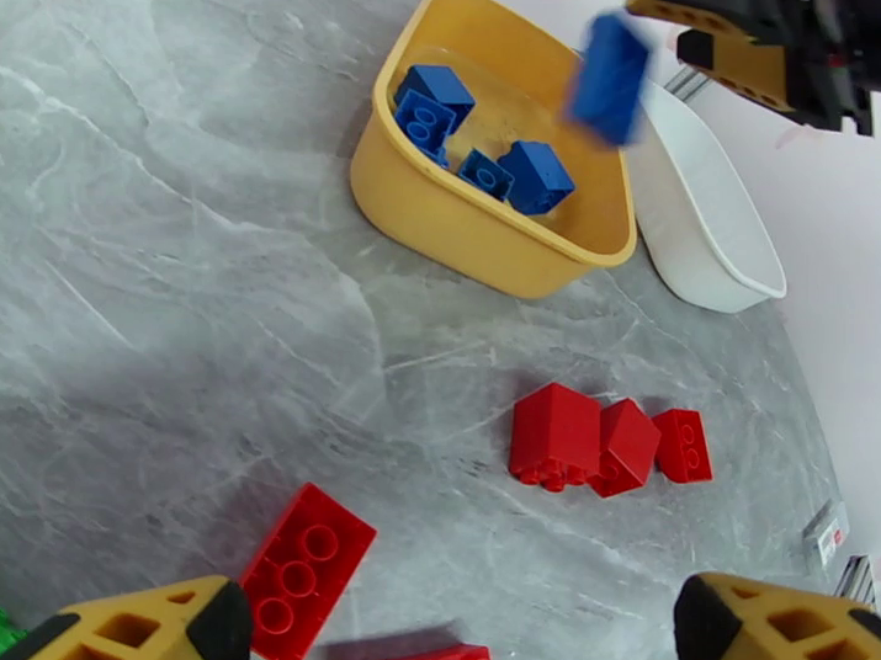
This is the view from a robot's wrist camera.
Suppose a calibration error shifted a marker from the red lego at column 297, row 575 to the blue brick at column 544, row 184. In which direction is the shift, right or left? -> Right.
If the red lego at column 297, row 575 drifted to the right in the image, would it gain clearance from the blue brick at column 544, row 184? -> No.
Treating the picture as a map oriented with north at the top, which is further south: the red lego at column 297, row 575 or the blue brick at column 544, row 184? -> The red lego.
